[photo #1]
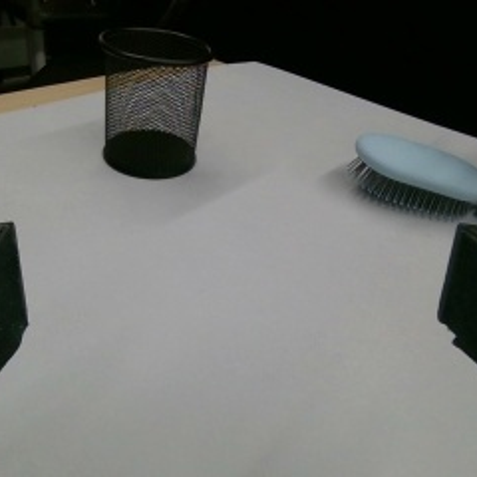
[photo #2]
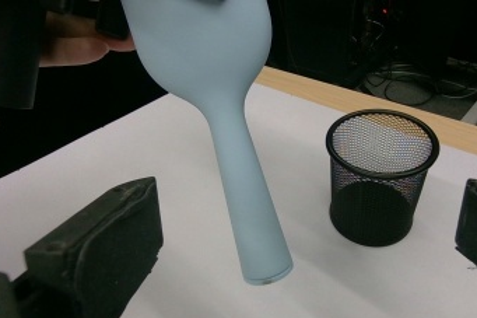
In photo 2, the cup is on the right.
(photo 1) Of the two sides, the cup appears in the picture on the left.
